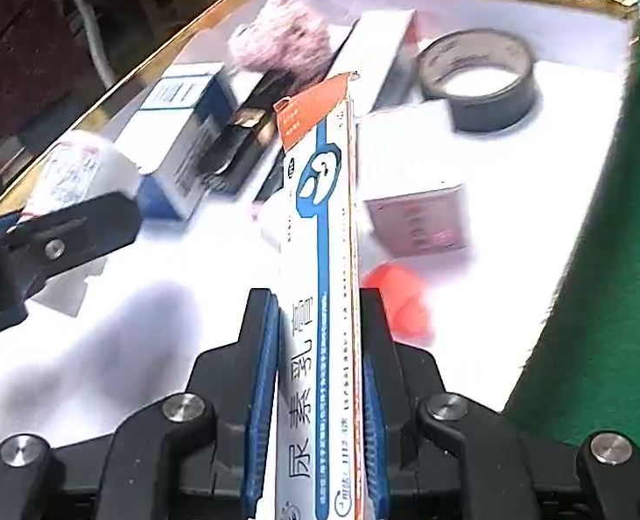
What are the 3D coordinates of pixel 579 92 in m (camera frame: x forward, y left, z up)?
(0.218, -0.119, 0.072)

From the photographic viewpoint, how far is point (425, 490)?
0.07m

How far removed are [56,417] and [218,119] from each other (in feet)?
0.50

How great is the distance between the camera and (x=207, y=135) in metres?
0.24

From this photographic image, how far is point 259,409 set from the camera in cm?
8.5

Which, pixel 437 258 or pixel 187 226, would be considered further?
pixel 187 226

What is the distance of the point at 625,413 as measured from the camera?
143 millimetres

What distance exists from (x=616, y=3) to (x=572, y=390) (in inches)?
6.51

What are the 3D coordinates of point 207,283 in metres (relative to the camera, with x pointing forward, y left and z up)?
(0.213, 0.044, -0.010)

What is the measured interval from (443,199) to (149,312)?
0.12 metres

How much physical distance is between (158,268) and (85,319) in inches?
1.58

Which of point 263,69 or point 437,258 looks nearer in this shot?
point 437,258

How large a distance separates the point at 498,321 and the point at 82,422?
15.5 centimetres

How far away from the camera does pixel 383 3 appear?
263 mm

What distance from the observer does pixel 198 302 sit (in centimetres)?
20.8

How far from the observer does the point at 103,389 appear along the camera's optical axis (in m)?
0.19

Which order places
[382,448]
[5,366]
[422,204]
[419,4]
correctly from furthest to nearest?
[419,4] > [5,366] > [422,204] > [382,448]

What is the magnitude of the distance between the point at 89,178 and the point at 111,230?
0.02 m

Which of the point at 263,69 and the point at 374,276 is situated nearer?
the point at 374,276

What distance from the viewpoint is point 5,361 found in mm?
215

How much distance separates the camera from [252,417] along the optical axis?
8.3cm

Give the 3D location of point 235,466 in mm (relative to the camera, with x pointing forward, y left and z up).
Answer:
(74, 12, -30)

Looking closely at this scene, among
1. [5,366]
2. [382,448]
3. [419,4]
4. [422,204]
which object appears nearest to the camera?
[382,448]
